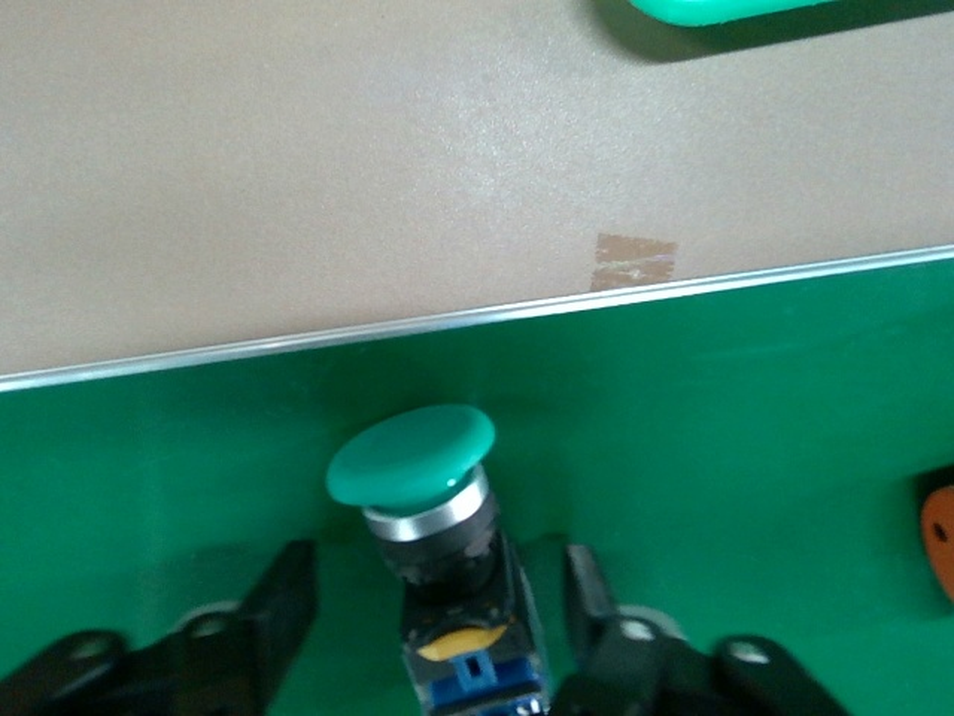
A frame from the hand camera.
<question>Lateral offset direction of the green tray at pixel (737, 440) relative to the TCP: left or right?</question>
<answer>right</answer>
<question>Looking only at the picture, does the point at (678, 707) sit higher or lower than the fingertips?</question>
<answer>lower</answer>
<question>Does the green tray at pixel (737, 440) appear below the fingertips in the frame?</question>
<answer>no</answer>
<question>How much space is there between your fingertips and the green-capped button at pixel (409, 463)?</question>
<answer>4.7 cm</answer>
